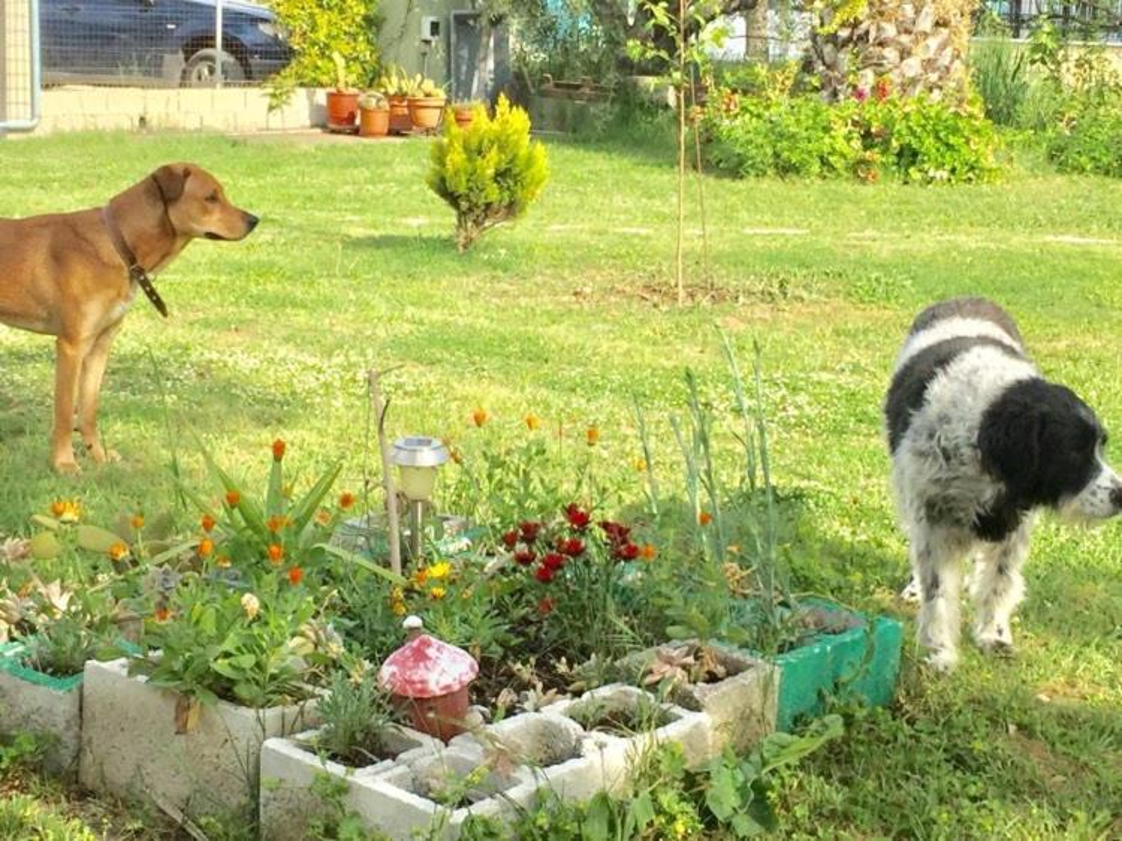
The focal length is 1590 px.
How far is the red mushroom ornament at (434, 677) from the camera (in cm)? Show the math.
Endpoints: (383, 662), (467, 721)
Actual span ≈ 23.9 cm
Span in pixels = √((467 - 383)² + (721 - 662)²) = 103 px
Depth = focal length × actual span / span in pixels = 1590 × 23.9 / 103 = 368.9 cm
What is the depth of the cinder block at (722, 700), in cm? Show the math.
Endpoints: (658, 645), (771, 733)
Actual span ≈ 36.0 cm
Span in pixels = √((771 - 658)² + (733 - 645)²) = 143 px
Depth = focal length × actual span / span in pixels = 1590 × 36.0 / 143 = 400.3 cm
